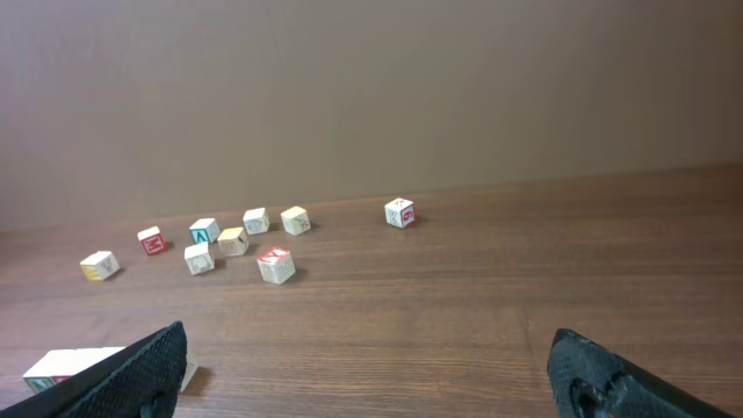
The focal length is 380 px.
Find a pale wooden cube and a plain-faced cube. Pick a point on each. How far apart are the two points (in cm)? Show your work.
Pale wooden cube: pixel (295, 220), depth ≈ 55.4 cm
Plain-faced cube: pixel (398, 209), depth ≈ 52.0 cm
Gap in the image plane ≈ 15.0 cm
Depth gap = 55.4 − 52.0 = 3.4 cm
Total distance = √(gap in the image plane² + depth gap²) = √(15.0² + 3.4²) = 15.4 cm
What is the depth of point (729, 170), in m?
0.526
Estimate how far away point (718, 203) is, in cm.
45.7
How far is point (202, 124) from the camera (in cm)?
63.1
